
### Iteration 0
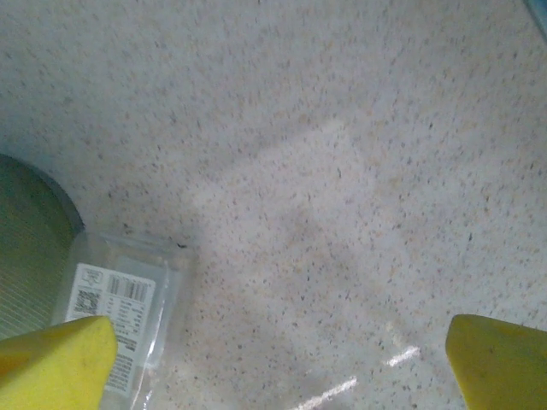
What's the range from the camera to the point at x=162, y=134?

Approx. 295 millimetres

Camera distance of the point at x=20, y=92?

Approx. 307 millimetres

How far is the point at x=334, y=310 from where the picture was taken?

Approx. 277 millimetres


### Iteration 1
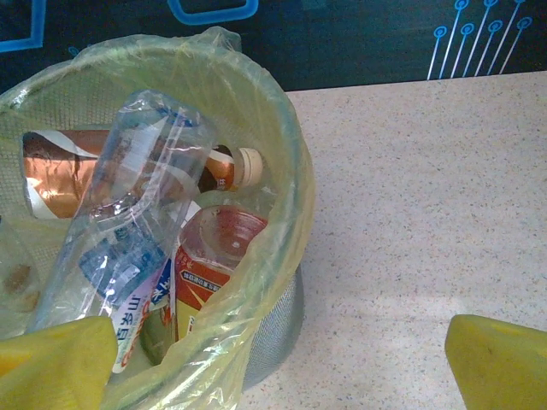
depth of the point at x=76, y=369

Approx. 76 millimetres

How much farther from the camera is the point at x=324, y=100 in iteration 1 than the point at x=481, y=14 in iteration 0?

296 millimetres

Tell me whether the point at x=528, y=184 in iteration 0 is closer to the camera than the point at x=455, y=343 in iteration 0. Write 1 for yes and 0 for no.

0

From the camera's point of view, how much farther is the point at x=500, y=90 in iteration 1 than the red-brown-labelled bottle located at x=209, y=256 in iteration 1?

Approx. 330 millimetres

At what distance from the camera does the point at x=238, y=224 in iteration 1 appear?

Approx. 223 millimetres

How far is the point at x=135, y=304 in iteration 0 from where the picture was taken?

Approx. 236 millimetres

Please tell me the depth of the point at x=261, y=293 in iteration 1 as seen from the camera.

Approx. 142 millimetres

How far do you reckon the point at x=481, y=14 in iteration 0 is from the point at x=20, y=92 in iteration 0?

Approx. 417 millimetres

